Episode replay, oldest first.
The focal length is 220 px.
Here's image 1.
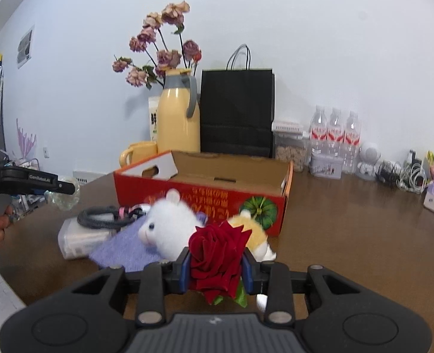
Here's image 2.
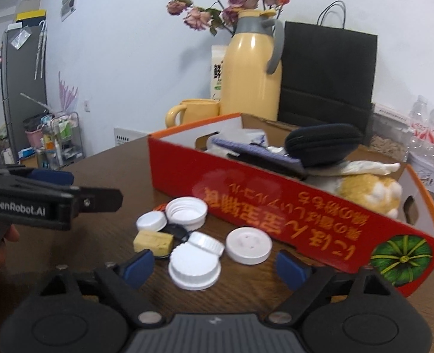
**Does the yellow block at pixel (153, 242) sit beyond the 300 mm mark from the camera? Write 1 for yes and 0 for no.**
0

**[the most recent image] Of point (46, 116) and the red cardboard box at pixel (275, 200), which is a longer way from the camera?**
That's point (46, 116).

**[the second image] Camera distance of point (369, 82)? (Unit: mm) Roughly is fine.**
Estimated at 396 mm.

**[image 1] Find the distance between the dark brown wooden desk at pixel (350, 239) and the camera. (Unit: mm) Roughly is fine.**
About 318 mm.

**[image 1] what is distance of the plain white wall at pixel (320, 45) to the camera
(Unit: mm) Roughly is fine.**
Its depth is about 643 mm.

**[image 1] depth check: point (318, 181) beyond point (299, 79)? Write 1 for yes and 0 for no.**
0

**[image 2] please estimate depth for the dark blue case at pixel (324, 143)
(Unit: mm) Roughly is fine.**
Its depth is about 175 mm.

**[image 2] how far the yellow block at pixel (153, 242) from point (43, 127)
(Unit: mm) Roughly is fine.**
roughly 1893 mm

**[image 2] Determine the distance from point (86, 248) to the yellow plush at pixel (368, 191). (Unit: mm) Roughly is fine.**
~274 mm

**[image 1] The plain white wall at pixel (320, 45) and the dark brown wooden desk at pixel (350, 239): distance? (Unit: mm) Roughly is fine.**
About 691 mm, straight-line.

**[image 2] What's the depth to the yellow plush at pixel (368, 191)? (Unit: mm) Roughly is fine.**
The depth is 173 mm.

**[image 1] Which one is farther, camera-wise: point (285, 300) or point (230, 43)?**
Point (230, 43), it's more distant.

